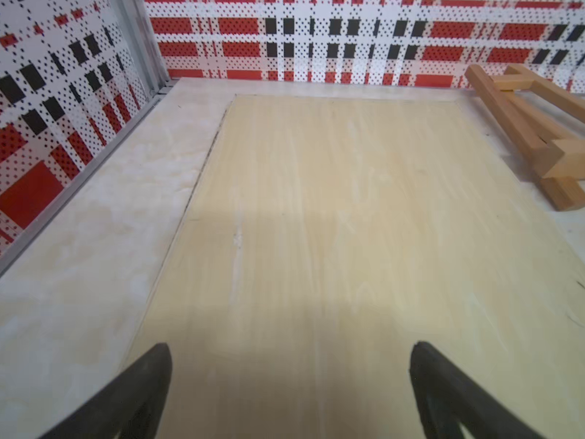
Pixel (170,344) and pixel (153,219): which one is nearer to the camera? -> Pixel (170,344).
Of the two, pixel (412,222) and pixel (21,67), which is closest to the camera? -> Pixel (412,222).
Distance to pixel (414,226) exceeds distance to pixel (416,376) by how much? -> About 110 millimeters.
